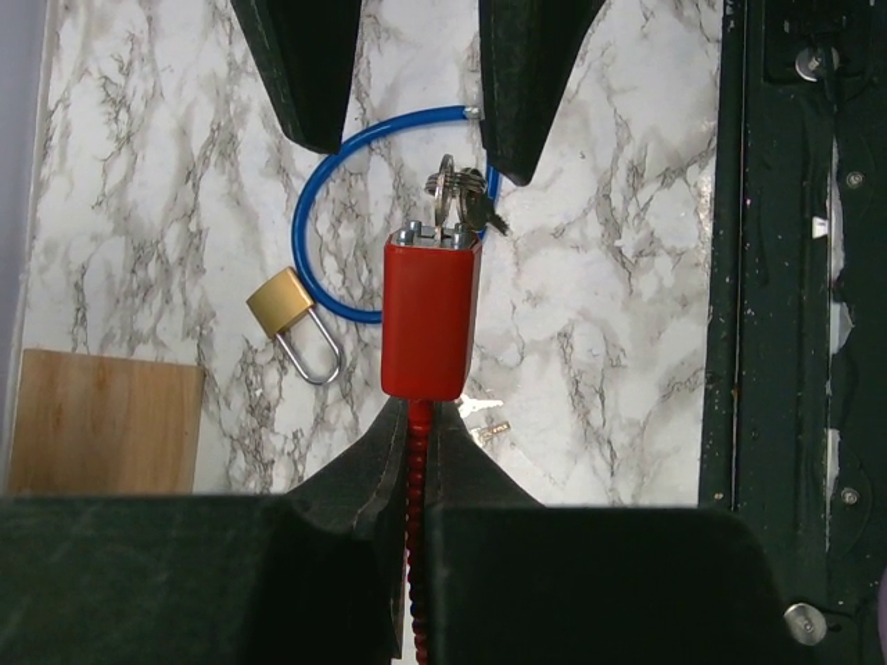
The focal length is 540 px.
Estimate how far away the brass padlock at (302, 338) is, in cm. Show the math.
Real span ≈ 11.0 cm
Edge pixels: (267, 282), (329, 381)
Span in the image = sqrt((329 - 267)^2 + (381 - 282)^2) = 117 px
Depth = focal length * real span / span in the image = 540 * 11.0 / 117 = 50.8 cm
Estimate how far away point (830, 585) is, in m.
0.402
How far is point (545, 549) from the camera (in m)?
0.031
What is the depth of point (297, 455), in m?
0.514
